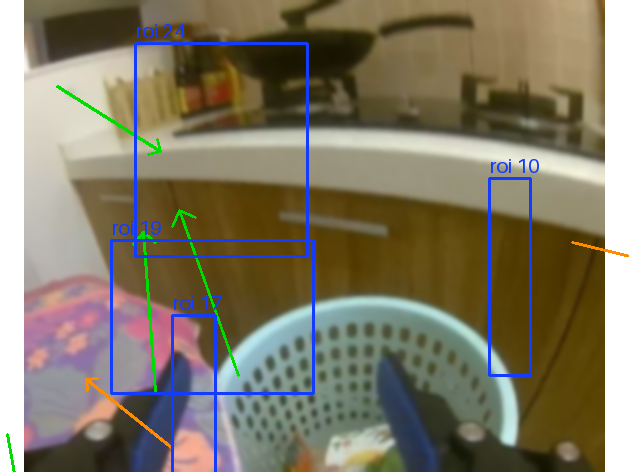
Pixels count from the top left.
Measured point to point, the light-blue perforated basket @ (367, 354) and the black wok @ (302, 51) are 49.6 cm apart.
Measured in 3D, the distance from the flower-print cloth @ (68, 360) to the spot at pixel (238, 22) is 105.6 cm.
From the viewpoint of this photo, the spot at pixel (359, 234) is 41.6 cm away.
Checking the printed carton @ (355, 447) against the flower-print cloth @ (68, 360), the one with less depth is the flower-print cloth.
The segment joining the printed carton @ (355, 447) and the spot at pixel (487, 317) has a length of 21.6 cm.
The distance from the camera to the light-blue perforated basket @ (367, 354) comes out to 40.3 cm.
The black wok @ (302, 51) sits 56.6 cm from the camera.
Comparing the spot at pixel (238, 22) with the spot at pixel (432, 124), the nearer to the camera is the spot at pixel (432, 124).
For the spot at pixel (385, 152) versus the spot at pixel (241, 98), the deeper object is the spot at pixel (241, 98).
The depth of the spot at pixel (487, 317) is 37.2 cm.
